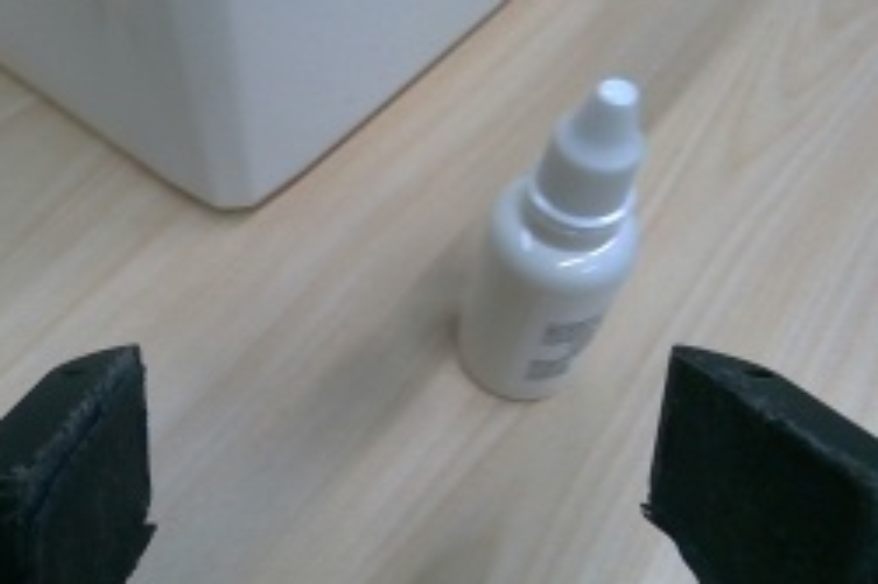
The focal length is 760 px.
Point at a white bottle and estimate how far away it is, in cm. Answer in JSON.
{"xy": [561, 236], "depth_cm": 14.2}
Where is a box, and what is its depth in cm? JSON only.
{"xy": [218, 36], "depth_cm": 16.1}
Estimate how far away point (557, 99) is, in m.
0.245
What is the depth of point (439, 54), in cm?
24.1
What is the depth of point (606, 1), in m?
0.270
